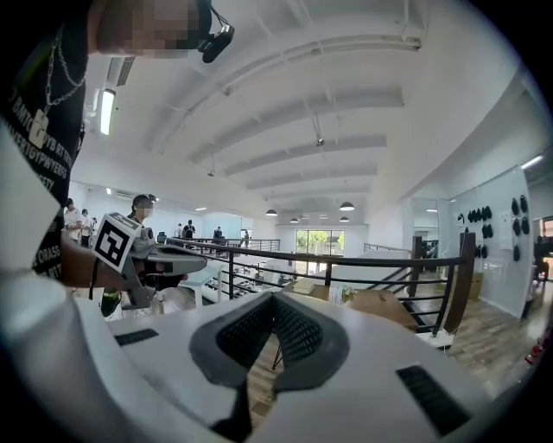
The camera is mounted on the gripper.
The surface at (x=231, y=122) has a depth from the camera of 245 centimeters.
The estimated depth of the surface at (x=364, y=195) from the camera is 556 centimeters.
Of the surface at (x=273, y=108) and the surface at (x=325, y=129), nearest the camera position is the surface at (x=273, y=108).
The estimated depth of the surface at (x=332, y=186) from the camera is 553 centimeters.
